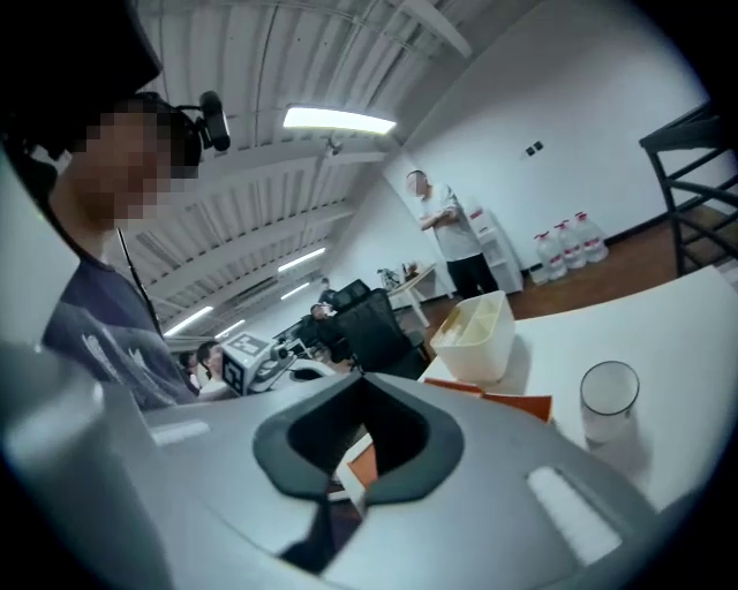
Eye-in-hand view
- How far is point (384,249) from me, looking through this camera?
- 326 centimeters
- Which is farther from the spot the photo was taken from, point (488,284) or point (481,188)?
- Point (481,188)
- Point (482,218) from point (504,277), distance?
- 71 centimeters
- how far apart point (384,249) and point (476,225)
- 180 centimeters
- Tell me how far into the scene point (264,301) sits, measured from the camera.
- 431 centimeters
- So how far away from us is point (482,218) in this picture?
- 166 centimeters
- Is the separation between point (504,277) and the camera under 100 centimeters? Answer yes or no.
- No
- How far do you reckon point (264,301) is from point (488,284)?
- 489 centimeters
